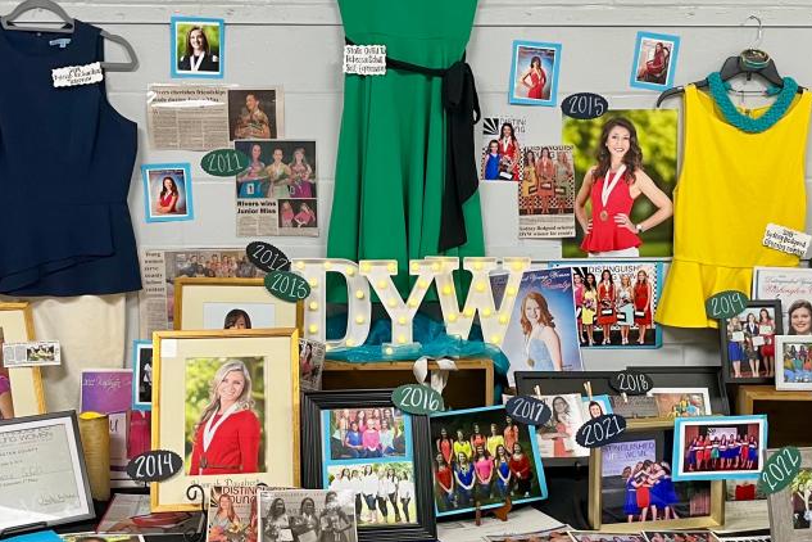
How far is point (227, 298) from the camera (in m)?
1.877
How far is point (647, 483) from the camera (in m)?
1.619
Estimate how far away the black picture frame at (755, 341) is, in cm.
187.6
